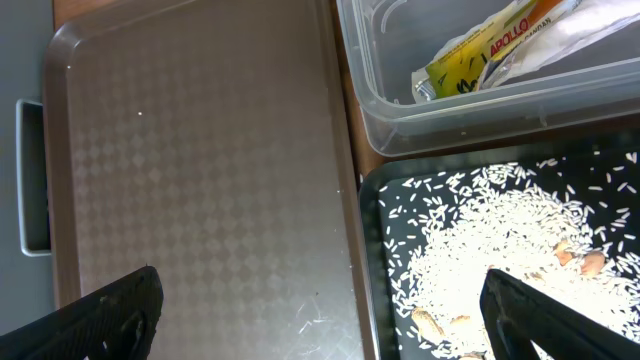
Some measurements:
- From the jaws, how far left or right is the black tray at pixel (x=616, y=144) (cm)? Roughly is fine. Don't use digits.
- Nineteen centimetres right.
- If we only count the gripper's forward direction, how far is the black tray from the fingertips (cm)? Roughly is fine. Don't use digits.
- Thirteen centimetres.
